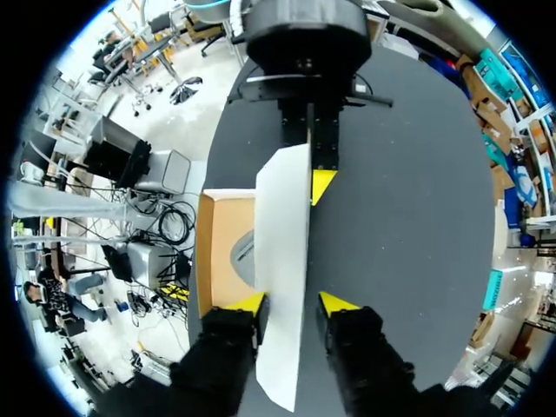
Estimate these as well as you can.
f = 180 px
1. How far does the spot at (314,192) lie from the point of view of this shot? Reply in plain English.
Measured from the camera, the spot at (314,192) is 6.0 inches away.
2. how far between the spot at (415,253) and the spot at (224,98)
Reply in plain English.
From the spot at (415,253) to the spot at (224,98) it is 61.3 inches.
3. Depth estimate for the spot at (224,98), please. Reply in plain English.
The distance between the lens and the spot at (224,98) is 45.1 inches.
4. Tell me how far into the scene the spot at (415,253) sits, measured from the camera. Reply in plain English.
Measured from the camera, the spot at (415,253) is 10.1 inches away.
5. What's the camera depth reading for the spot at (155,146)? Reply in plain English.
The distance from the camera to the spot at (155,146) is 45.4 inches.
6. Check whether the distance from the camera to the spot at (239,114) is below 7.8 inches. True or false?
False
7. Depth estimate for the spot at (400,224), please. Reply in plain English.
The camera is separated from the spot at (400,224) by 10.3 inches.
8. How far away from the viewer does the spot at (215,89) sit? Reply in plain English.
The camera sees the spot at (215,89) at a depth of 45.9 inches.
